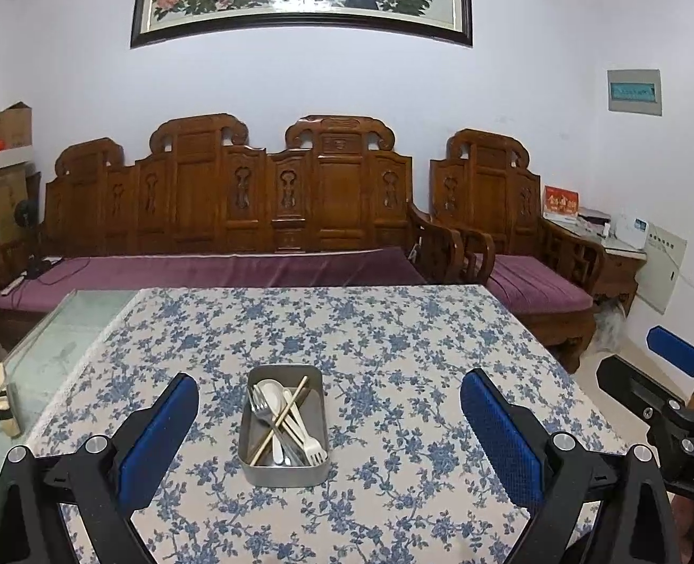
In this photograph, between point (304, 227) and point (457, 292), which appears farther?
point (304, 227)

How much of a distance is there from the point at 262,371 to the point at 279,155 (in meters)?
1.196

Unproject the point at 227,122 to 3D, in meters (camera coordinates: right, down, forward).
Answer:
(-0.561, -0.764, 1.356)

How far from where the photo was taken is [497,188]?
159.0 centimetres

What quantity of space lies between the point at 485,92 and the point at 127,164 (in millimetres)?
1950

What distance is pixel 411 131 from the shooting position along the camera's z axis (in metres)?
1.495

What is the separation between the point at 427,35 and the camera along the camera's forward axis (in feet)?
4.215

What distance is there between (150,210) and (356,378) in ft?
4.592

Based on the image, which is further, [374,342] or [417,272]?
[417,272]

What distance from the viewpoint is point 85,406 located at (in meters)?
0.427

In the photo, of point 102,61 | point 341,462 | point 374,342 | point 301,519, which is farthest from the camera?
point 102,61

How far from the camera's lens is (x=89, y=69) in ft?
3.612

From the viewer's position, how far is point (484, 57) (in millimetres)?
1354

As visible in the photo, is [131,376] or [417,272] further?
[417,272]

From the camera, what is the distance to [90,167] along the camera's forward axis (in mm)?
1297

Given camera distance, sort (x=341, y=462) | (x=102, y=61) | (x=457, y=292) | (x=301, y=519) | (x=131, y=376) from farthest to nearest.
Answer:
(x=102, y=61) > (x=457, y=292) > (x=131, y=376) > (x=341, y=462) > (x=301, y=519)

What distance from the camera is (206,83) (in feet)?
4.216

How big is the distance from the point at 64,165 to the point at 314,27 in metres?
1.569

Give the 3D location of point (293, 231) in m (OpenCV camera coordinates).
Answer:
(-0.248, -0.238, 1.510)

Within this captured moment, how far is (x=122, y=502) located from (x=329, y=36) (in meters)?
1.740

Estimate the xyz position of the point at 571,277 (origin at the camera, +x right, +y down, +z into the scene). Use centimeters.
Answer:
(113.3, -2.3, 136.9)

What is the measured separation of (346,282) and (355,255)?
10.16 inches

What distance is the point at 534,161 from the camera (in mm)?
1585
